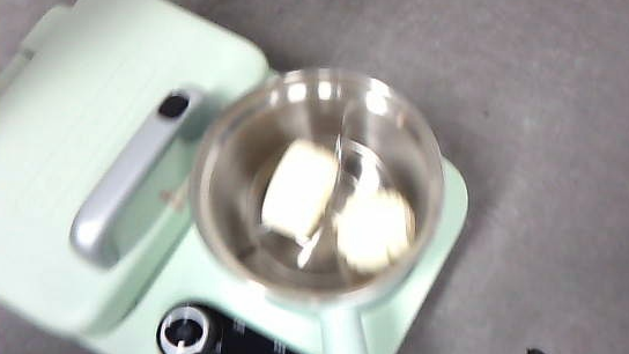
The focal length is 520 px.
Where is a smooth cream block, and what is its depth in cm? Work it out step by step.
Pixel: (301, 191)
Edges: (278, 232), (321, 147)
Size in the image = √((321 − 278)² + (232 − 147)²) = 95 px
Actual size ≈ 6.2 cm
Depth = focal length × actual size / size in the image = 520 × 6.2 / 95 = 33.9 cm
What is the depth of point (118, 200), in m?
0.328
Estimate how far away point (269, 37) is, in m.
0.502
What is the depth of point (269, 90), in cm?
32.2
